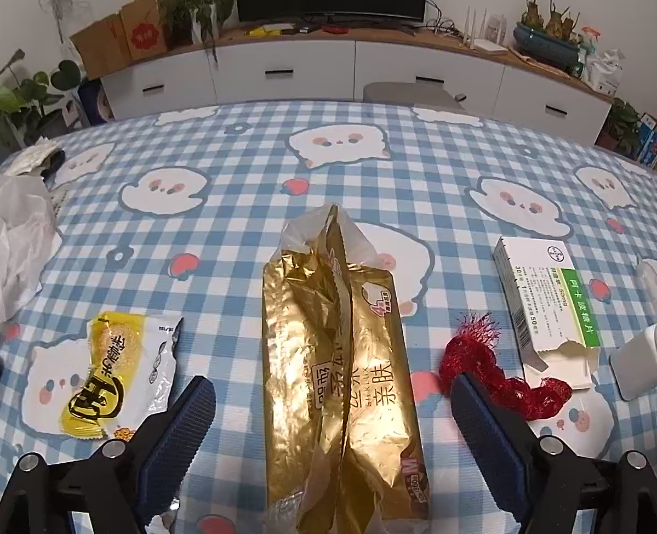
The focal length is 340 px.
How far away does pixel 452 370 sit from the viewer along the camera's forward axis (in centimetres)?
17.0

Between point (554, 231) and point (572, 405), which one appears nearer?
point (572, 405)

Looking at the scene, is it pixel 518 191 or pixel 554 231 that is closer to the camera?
pixel 554 231

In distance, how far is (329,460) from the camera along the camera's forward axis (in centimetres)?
9.1

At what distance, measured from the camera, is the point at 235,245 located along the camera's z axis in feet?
0.81

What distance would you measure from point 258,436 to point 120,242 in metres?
0.21

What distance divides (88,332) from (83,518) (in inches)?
4.96

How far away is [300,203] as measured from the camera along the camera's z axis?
0.900ft

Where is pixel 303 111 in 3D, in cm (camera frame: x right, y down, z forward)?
(-3.0, -18.8, 37.7)

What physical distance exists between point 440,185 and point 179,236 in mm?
230

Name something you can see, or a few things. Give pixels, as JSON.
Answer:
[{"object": "crinkled gold foil packet", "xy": [341, 387]}]

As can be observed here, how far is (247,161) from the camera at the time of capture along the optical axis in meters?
0.31

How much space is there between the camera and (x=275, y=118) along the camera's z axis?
36.7cm

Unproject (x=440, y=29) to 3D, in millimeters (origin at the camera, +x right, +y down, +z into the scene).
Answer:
(453, -991, 1084)

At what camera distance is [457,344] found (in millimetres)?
175

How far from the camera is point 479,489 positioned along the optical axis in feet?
0.46

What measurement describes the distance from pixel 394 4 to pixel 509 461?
142.1 cm

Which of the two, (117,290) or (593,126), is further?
(593,126)
